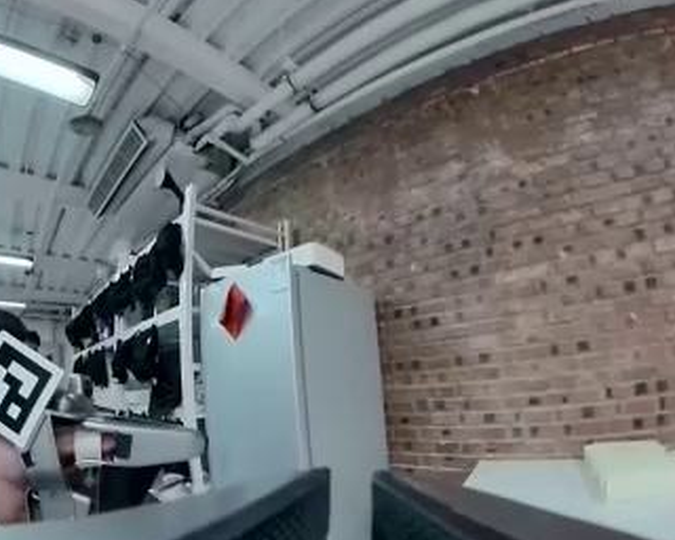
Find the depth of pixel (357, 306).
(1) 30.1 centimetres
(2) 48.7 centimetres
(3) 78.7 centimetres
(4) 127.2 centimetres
4

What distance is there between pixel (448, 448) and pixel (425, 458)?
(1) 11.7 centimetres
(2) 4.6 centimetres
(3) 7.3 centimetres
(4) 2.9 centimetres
1

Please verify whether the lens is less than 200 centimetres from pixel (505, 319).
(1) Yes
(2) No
1

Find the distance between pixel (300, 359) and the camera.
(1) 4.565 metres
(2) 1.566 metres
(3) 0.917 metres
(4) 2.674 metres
3

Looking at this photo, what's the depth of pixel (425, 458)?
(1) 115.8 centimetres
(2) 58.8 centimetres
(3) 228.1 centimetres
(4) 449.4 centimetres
1

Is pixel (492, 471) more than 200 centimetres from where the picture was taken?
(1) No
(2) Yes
1

